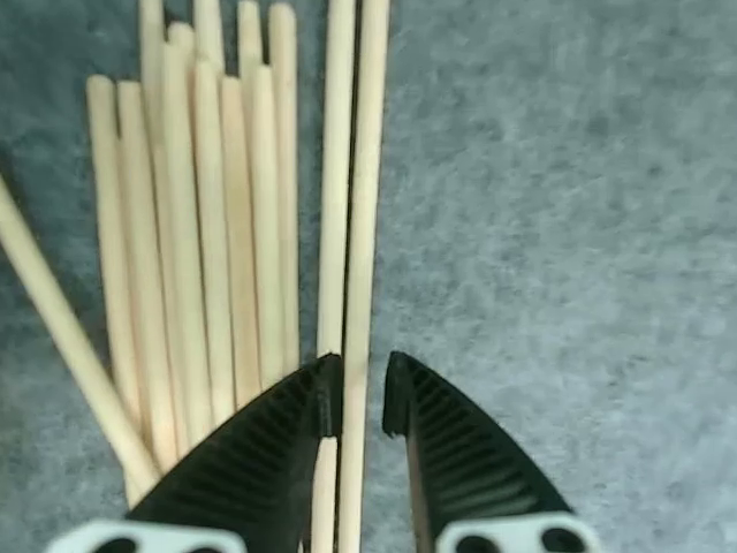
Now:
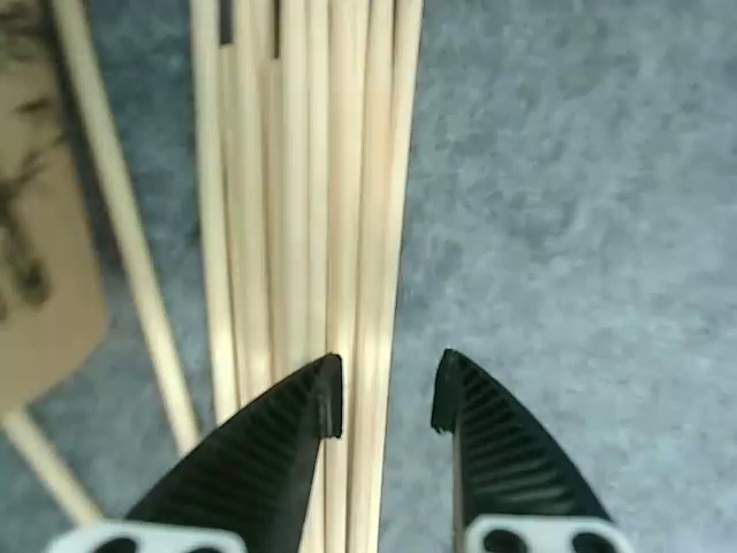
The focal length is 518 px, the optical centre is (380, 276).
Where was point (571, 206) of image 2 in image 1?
[456, 268]
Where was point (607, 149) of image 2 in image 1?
[483, 210]
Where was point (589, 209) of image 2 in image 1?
[473, 269]
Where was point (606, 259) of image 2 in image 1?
[499, 318]
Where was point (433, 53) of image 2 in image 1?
[300, 132]
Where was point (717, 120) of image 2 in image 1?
[589, 174]
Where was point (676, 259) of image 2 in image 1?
[570, 313]
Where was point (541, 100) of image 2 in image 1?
[411, 169]
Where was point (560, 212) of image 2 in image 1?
[445, 274]
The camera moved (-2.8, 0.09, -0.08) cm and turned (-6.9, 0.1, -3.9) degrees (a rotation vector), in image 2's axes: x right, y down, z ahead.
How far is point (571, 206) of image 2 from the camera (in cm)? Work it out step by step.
Same point in image 1: (456, 268)
Lens distortion: small
With the camera's turn undone = (456, 268) rotated by (6.9, -0.1, 3.9) degrees = (458, 210)
Disparity in x = 458 - 571 = -113 px
Pixels from centre = 458 - 380 = 78 px
Depth = (focal length * move right - pixels from centre * move ahead) / disparity = (518 * (-2.8) - 78 * (-0.08)) / (-113) = (-1450.4 - (-6.24)) / (-113) = -1444.16 / (-113) = 12.8 cm
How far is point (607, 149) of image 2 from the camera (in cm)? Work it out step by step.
Same point in image 1: (483, 210)
Lens distortion: small
With the camera's turn undone = (483, 210) rotated by (6.9, -0.1, 3.9) degrees = (491, 153)
Disparity in x = 491 - 607 = -116 px
Pixels from centre = 491 - 380 = 111 px
Depth = (focal length * move right - pixels from centre * move ahead) / disparity = (518 * (-2.8) - 111 * (-0.08)) / (-116) = (-1450.4 - (-8.88)) / (-116) = -1441.52 / (-116) = 12.4 cm
